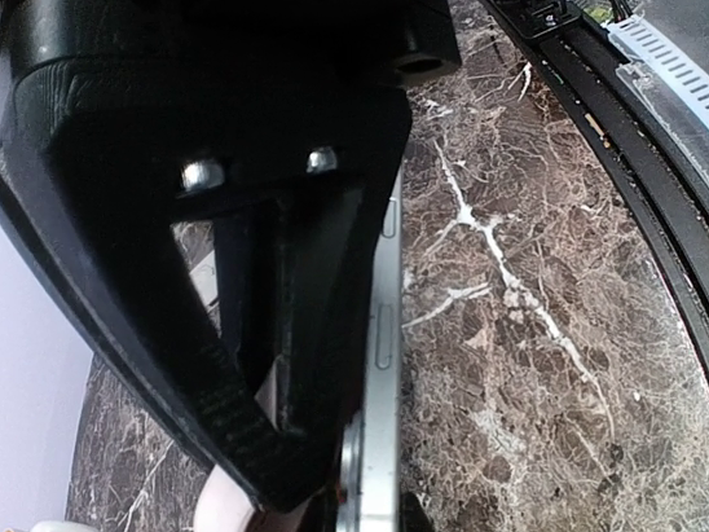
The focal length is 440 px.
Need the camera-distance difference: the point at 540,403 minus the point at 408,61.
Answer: About 17.0 cm
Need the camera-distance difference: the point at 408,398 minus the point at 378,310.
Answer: About 18.5 cm
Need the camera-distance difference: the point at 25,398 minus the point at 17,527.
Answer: About 10.0 cm
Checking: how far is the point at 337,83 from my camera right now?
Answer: About 6.6 cm
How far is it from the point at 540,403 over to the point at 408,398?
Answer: About 8.8 cm
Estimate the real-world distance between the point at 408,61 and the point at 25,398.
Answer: About 69.6 cm
